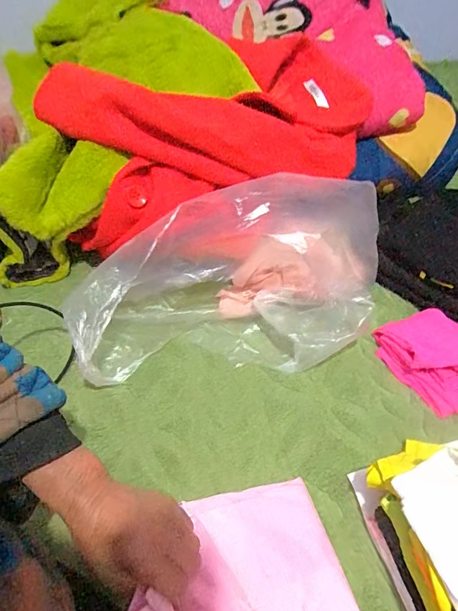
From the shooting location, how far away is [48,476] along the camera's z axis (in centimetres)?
30.4

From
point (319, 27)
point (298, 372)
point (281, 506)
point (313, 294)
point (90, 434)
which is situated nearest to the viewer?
point (281, 506)

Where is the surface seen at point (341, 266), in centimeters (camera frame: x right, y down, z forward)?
(15.7, -5.2, 56.6)

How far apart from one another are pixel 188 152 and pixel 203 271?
169 millimetres

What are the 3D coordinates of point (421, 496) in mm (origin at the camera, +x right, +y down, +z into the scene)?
(167, 166, 340)

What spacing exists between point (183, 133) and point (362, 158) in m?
0.325

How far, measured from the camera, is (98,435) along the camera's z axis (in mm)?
478

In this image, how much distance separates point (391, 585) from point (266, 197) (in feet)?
1.479

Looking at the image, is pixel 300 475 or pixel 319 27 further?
pixel 319 27

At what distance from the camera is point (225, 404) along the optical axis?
515mm

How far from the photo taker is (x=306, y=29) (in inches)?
30.46

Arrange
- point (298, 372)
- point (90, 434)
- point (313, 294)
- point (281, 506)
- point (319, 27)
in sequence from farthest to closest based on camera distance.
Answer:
1. point (319, 27)
2. point (313, 294)
3. point (298, 372)
4. point (90, 434)
5. point (281, 506)

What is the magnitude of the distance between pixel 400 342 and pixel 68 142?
0.605m

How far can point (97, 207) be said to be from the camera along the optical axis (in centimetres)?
58.0

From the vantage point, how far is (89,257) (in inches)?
26.83

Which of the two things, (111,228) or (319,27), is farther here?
(319,27)

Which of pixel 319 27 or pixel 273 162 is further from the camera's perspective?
pixel 319 27

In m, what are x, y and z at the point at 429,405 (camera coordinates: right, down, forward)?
(0.259, 0.130, 0.515)

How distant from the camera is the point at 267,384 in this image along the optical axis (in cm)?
53.7

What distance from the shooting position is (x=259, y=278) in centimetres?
62.4

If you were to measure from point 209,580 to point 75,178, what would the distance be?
0.545 meters

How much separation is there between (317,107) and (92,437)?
1.934 ft

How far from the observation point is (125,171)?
568 mm
